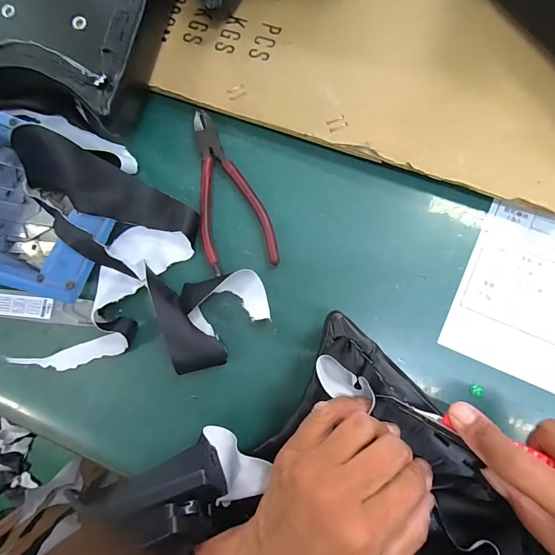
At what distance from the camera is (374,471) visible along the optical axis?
0.173m

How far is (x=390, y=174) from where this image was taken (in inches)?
11.77

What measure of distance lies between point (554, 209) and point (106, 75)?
365 millimetres

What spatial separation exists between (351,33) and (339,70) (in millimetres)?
41

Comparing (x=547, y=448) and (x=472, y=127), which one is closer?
(x=547, y=448)

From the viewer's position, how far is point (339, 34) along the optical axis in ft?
1.019

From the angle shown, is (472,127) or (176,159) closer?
(472,127)

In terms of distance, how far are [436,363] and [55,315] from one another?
12.84 inches

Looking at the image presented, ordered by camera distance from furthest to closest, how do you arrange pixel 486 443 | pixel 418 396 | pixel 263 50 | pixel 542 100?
1. pixel 263 50
2. pixel 542 100
3. pixel 418 396
4. pixel 486 443

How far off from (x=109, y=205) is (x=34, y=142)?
0.219ft

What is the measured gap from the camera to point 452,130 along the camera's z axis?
284mm

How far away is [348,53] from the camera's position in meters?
0.304

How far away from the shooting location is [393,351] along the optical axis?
278mm

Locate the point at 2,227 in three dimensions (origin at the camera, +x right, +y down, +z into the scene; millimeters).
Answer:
(-269, -49, 338)

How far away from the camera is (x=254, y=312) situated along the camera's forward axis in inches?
11.48

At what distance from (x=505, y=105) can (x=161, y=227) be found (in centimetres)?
30.4

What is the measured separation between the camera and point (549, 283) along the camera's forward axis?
27.2 centimetres

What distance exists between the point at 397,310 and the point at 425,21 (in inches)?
10.01

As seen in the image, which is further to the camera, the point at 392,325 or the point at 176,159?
the point at 176,159

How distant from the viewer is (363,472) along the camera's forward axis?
174 millimetres

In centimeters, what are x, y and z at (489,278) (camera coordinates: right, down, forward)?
(17.1, 0.1, 27.9)

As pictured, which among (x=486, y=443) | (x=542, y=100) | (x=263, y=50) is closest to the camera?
(x=486, y=443)

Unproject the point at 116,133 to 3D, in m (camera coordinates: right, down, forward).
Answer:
(-0.140, -0.126, 0.301)
